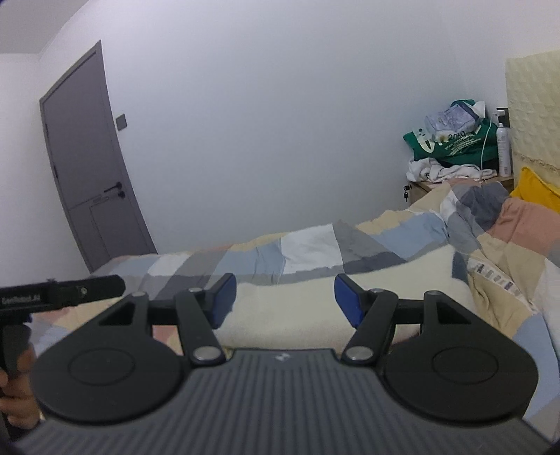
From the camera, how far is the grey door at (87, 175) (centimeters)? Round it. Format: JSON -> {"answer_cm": 149}
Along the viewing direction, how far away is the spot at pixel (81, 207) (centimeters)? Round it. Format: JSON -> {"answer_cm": 160}
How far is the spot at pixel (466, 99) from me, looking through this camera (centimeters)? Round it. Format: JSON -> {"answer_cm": 98}
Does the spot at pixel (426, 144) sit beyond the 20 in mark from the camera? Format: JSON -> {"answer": true}
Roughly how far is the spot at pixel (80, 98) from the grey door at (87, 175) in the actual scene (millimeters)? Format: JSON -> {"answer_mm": 582}
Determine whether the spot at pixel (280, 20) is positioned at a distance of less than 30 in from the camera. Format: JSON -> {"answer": false}
